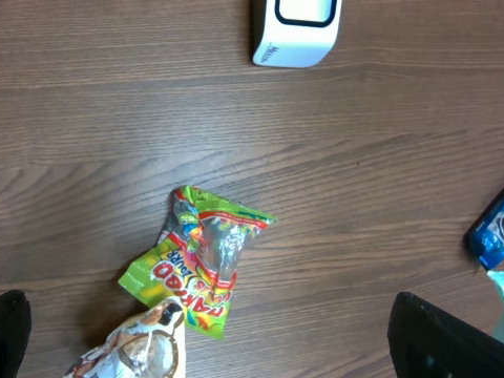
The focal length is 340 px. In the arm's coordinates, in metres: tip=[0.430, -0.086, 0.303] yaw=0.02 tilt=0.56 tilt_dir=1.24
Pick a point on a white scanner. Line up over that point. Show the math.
White scanner: at (295, 26)
Where the gripper would land: (148, 235)
Offset right in the image ≈ 0.151 m
Offset up in the image ≈ 0.233 m
Image right, in the arm's axes = (cos(yaw), sin(yaw)) = (cos(0.02), sin(0.02)) = (1.000, 0.020)
Image up, in the arm's axes = (-sin(yaw), cos(yaw)) = (-0.020, 1.000)
Move = offset right × image right + offset up × image up = 0.151 × (1.000, 0.020) + 0.233 × (-0.020, 1.000) = (0.146, 0.236) m
Target = tip + move = (0.430, -0.086) + (0.146, 0.236) = (0.576, 0.150) m
Length of the move = √(0.146² + 0.236²) = 0.278 m
Already lined up (within 0.02 m)? 0.278 ≥ 0.02, so no
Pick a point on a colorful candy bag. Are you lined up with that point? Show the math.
Colorful candy bag: at (186, 269)
Where the gripper would land: (148, 235)
Offset right in the image ≈ 0.039 m
Offset up in the image ≈ -0.034 m
Image right, in the arm's axes = (cos(yaw), sin(yaw)) = (cos(0.02), sin(0.02)) = (1.000, 0.020)
Image up, in the arm's axes = (-sin(yaw), cos(yaw)) = (-0.020, 1.000)
Move = offset right × image right + offset up × image up = 0.039 × (1.000, 0.020) + (-0.034) × (-0.020, 1.000) = (0.040, -0.033) m
Target = tip + move = (0.430, -0.086) + (0.040, -0.033) = (0.470, -0.119) m
Length of the move = √(0.040² + (-0.033)²) = 0.052 m
Lined up (within 0.02 m)? 0.052 ≥ 0.02, so no
